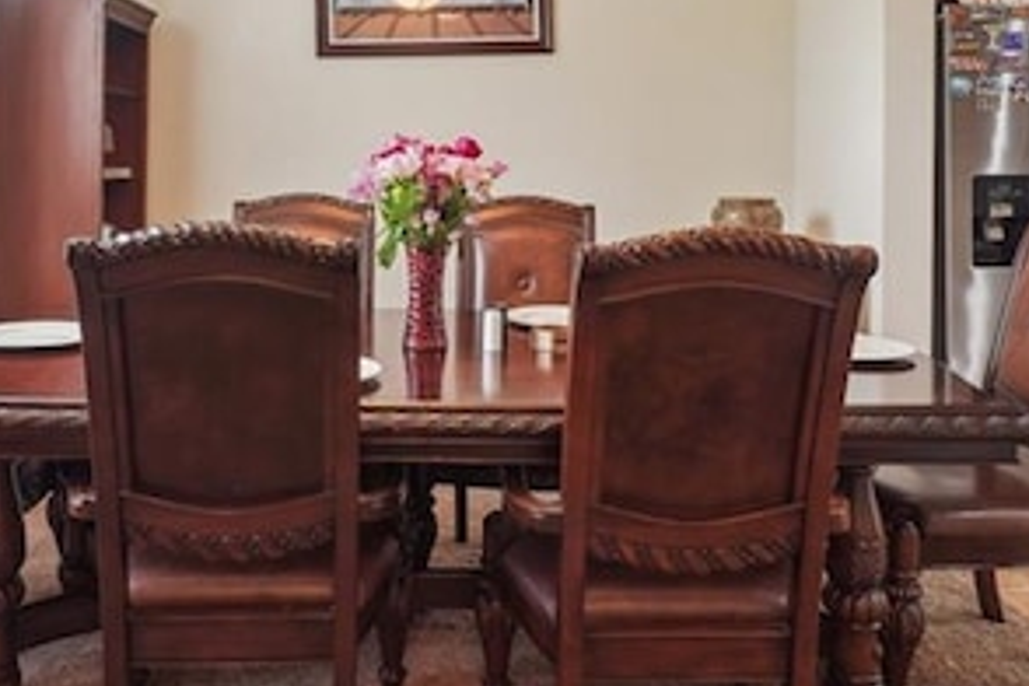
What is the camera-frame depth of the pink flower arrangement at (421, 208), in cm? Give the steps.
Edges: (359, 175), (503, 175)
Real size across the line of sight ≈ 30.0 cm
Size in the image = 503 - 359 = 144 px
Focal length ≈ 1040 px
Depth = focal length · real size / size in the image = 1040 · 30.0 / 144 = 216.7 cm
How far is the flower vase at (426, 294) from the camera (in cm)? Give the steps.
Edges: (426, 246), (425, 355)
Real size across the line of sight ≈ 24.2 cm
Size in the image = √((426 - 425)² + (355 - 246)²) = 109 px
Depth = focal length · real size / size in the image = 1040 · 24.2 / 109 = 230.9 cm
